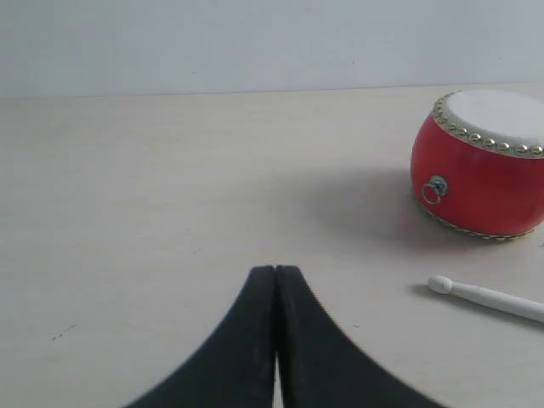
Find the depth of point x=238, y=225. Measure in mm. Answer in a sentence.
Looking through the camera, point x=238, y=225 is about 401 millimeters away.

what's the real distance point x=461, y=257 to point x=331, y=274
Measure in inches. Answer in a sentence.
Point x=461, y=257 and point x=331, y=274 are 4.7 inches apart.

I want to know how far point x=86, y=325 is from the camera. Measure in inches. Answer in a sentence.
The camera is separated from point x=86, y=325 by 12.2 inches.

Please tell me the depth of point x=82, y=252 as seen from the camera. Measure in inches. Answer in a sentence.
Point x=82, y=252 sits 14.6 inches from the camera.

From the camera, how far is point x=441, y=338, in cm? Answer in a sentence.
The camera is separated from point x=441, y=338 by 30.5 centimeters.

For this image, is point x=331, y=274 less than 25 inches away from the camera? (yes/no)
Yes.

